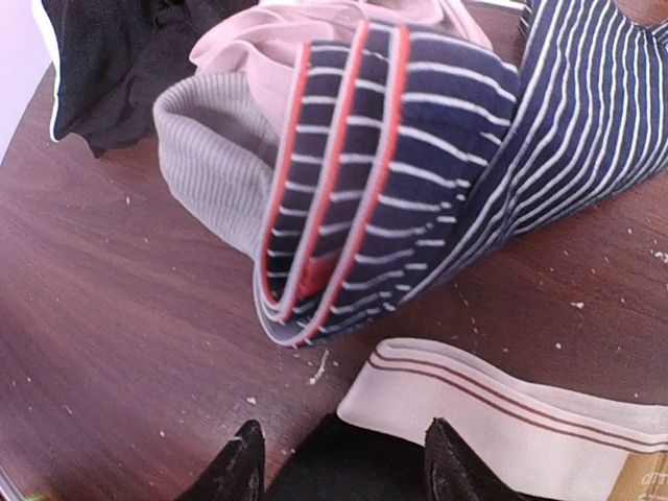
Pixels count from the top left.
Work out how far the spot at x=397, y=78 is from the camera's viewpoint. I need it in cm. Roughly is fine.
6 cm.
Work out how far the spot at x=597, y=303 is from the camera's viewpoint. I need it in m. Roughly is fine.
0.11 m.
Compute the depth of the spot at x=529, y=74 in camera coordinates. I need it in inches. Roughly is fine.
3 in.
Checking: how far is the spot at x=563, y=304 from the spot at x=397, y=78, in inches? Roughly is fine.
4 in.
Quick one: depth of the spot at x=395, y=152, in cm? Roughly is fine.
6 cm.
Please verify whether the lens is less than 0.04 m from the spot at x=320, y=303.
No.
